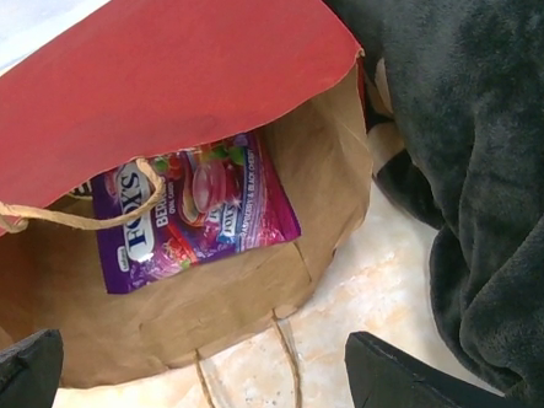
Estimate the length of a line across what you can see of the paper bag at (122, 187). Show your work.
Real size: about 29.6 cm
Opposite edges: (32, 54), (229, 345)
Apparent size = sqrt((229 - 32)^2 + (345 - 54)^2) = 351 px
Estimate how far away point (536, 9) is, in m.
0.182
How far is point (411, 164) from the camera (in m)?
0.342
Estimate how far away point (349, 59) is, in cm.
22.6
